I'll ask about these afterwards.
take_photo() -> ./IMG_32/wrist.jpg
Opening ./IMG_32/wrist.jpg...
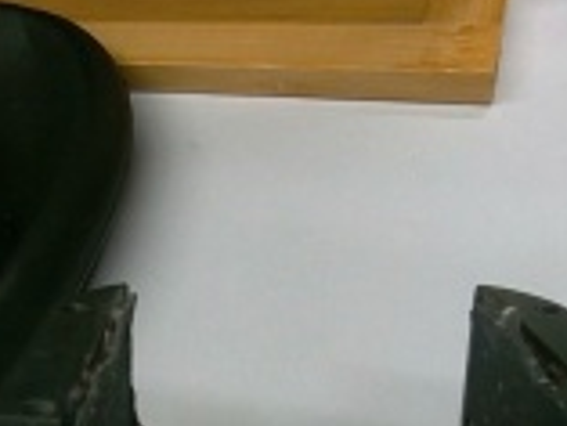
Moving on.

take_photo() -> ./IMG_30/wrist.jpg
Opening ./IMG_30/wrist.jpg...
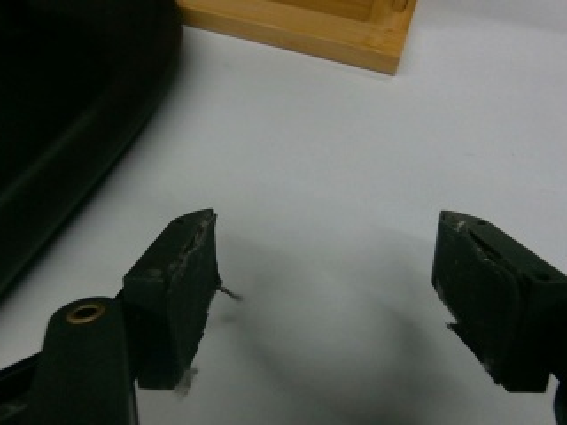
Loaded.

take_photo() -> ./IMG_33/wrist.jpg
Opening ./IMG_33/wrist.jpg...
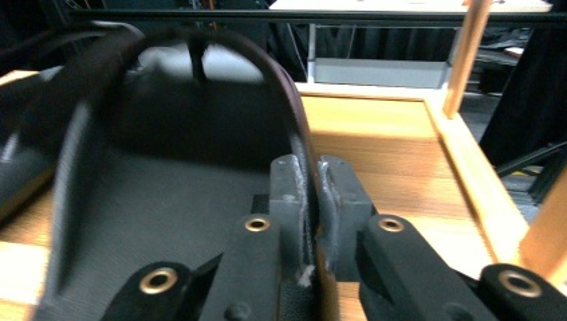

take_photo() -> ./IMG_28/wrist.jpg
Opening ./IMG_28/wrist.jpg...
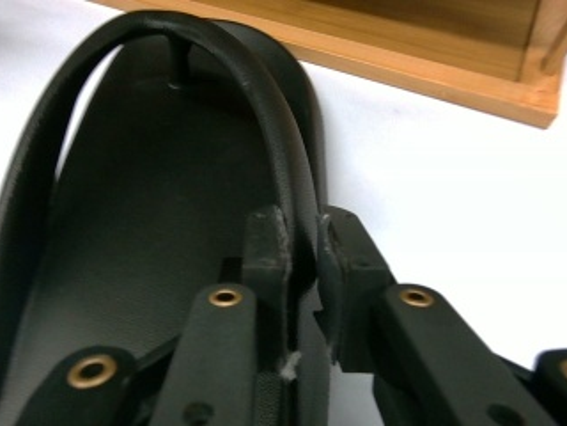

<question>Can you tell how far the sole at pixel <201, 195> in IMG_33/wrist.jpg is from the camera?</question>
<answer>14.1 centimetres from the camera.</answer>
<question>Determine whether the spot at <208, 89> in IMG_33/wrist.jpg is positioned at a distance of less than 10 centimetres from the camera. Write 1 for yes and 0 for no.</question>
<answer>0</answer>
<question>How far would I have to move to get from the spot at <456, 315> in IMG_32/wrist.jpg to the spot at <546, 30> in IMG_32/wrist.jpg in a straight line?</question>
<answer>That's roughly 9.5 centimetres.</answer>
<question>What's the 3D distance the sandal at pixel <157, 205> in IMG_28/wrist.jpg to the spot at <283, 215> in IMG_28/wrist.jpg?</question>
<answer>Straight line: 8.5 centimetres.</answer>
